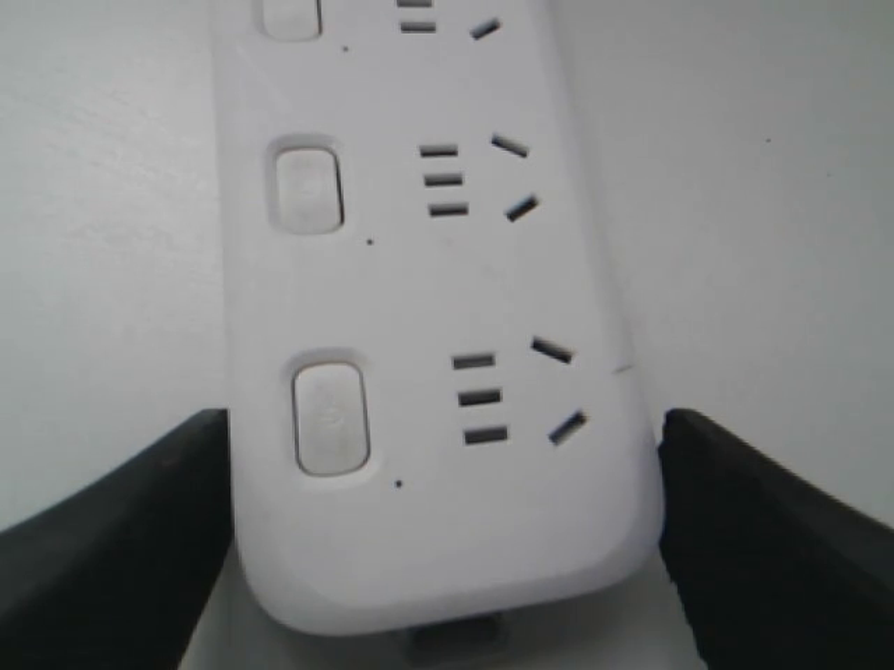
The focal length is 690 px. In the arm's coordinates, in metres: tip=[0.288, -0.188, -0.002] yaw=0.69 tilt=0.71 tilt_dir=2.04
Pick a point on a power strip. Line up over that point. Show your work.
Power strip: at (444, 459)
Going straight down, the gripper lands at: (454, 487)
Error right in the image ≈ -0.004 m
Error up in the image ≈ 0.003 m
Image right, in the arm's axes = (cos(yaw), sin(yaw)) = (cos(0.69), sin(0.69)) = (0.771, 0.637)
Image up, in the arm's axes = (-sin(yaw), cos(yaw)) = (-0.637, 0.771)
Move = error right × image right + error up × image up = -0.004 × (0.771, 0.637) + 0.003 × (-0.637, 0.771) = (-0.005, 0.000) m
Goal = tip + move = (0.288, -0.188) + (-0.005, 0.000) = (0.283, -0.188) m
Length of the move = √((-0.005)² + 0.000²) = 0.005 m
Lined up before the move (within 0.02 m)? 0.005 < 0.02, so yes
